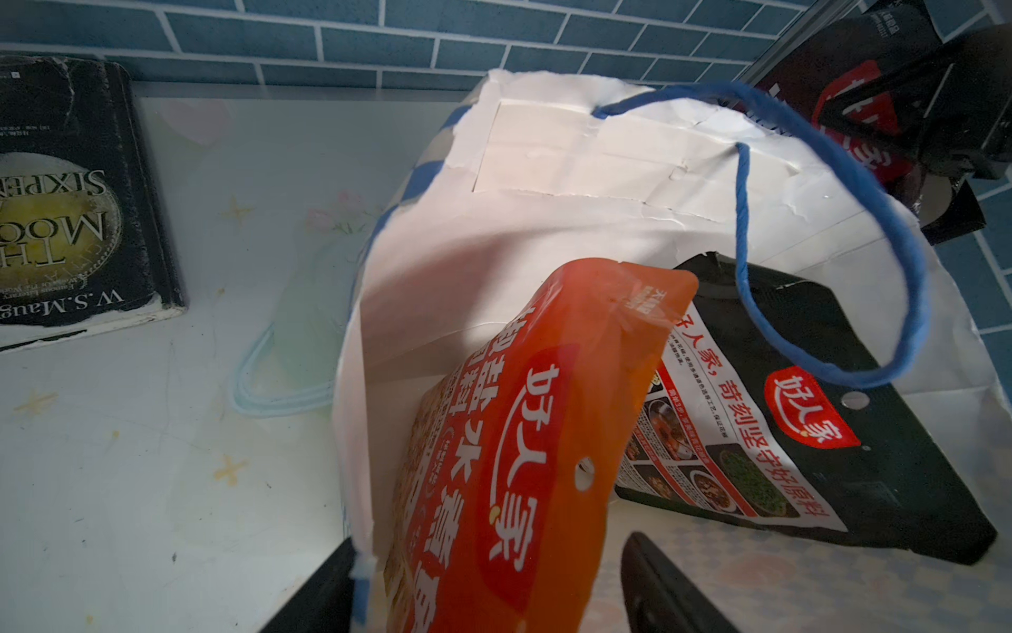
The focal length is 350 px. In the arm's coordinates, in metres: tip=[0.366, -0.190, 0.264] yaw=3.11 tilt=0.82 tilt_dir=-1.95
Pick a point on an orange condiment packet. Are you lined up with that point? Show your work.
Orange condiment packet: at (521, 438)
Going straight down, the gripper lands at: (494, 540)
Offset right in the picture ≈ 0.008 m
Offset up in the picture ≈ 0.024 m
Picture right, in the arm's axes = (cos(yaw), sin(yaw)) = (cos(3.11), sin(3.11)) = (-1.000, 0.032)
Picture up, in the arm's axes = (-sin(yaw), cos(yaw)) = (-0.032, -1.000)
Move = offset right × picture right + offset up × picture up = 0.008 × (-1.000, 0.032) + 0.024 × (-0.032, -1.000) = (-0.009, -0.024) m
Target = tip + move = (0.366, -0.190) + (-0.009, -0.024) = (0.357, -0.214) m
Length of the move = √((-0.009)² + (-0.024)²) = 0.026 m
Lined up (within 0.02 m)? 0.026 ≥ 0.02, so no
